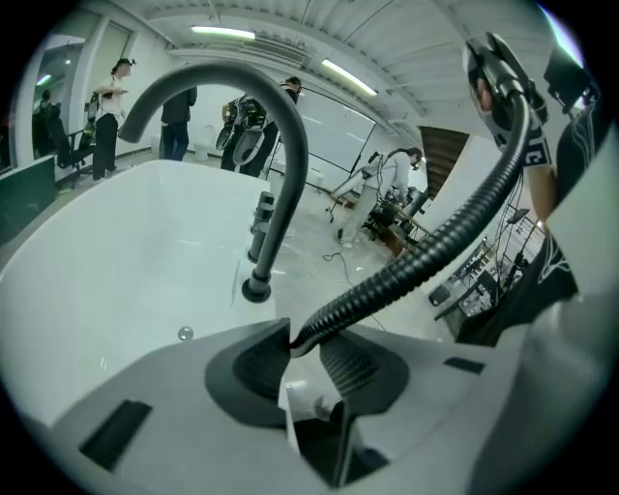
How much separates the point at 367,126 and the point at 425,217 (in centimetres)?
174.7

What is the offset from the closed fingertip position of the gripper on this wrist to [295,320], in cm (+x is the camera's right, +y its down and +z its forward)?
(-7.4, 37.5, 68.4)

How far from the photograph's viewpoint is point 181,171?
0.577 meters

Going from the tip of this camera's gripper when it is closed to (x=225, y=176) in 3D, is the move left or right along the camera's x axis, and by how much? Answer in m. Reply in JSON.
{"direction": "left", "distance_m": 0.429}

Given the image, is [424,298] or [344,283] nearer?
[344,283]

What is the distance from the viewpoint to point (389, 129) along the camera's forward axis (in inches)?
111.85

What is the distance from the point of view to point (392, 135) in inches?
117.60

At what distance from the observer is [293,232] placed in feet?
5.075

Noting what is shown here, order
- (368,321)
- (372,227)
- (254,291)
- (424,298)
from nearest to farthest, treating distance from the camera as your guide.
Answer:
(254,291) < (368,321) < (424,298) < (372,227)

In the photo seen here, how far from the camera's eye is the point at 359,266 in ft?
5.075

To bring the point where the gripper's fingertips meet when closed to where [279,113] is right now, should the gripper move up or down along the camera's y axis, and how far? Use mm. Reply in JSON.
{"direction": "up", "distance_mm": 166}

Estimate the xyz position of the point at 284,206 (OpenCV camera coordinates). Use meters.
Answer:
(-0.022, -0.041, 0.142)

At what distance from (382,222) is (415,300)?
1.467 meters

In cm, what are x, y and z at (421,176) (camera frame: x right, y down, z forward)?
(331.5, -206.2, 333.1)

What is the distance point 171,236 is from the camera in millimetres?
677

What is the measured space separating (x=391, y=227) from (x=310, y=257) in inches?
81.75

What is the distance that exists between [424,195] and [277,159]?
350.9 cm

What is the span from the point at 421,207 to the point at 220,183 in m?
3.851

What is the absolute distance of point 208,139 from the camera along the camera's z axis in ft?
7.515

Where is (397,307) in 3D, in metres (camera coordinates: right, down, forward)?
(0.893, 0.603, 1.246)

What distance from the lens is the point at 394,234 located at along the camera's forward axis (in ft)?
7.832

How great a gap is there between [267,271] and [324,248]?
4.457 feet

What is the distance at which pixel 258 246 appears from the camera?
0.263 m

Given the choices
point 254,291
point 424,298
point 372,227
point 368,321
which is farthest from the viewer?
point 372,227

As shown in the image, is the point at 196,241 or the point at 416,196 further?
the point at 416,196

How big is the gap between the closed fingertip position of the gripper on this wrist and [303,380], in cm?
84.2

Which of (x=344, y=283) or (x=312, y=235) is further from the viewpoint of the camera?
(x=312, y=235)
